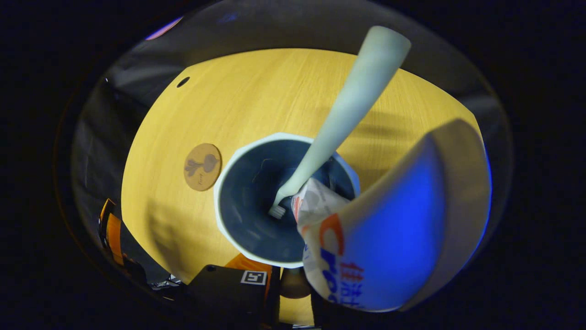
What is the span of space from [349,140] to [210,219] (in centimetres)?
24.3

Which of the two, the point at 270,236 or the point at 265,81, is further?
the point at 265,81

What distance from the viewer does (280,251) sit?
73 mm

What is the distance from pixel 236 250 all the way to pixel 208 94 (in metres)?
0.35

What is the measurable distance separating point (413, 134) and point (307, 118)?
7.19 inches

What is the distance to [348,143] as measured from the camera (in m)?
0.19

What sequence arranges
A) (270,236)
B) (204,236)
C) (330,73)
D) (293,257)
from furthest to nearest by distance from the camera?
(330,73) → (204,236) → (270,236) → (293,257)

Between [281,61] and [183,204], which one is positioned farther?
[281,61]

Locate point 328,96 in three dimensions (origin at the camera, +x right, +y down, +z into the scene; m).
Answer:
(0.058, -0.135, 0.210)

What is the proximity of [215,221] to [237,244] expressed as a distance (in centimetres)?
15.5

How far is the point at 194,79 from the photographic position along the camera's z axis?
0.28 m

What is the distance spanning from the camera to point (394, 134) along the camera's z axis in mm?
183

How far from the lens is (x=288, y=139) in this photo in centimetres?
7.5

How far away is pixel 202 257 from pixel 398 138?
0.40m

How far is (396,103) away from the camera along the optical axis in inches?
7.63

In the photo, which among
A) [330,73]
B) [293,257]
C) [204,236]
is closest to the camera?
[293,257]

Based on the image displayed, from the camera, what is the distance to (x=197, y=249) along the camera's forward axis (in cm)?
17.4

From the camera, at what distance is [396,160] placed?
0.572 feet

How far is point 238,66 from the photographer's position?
263 mm

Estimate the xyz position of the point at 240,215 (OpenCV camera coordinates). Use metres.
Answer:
(-0.034, 0.034, 0.085)

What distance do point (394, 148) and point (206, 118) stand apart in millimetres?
330

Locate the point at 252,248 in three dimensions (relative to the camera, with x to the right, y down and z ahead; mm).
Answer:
(-22, 49, 67)

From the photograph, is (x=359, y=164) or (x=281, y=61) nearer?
(x=359, y=164)
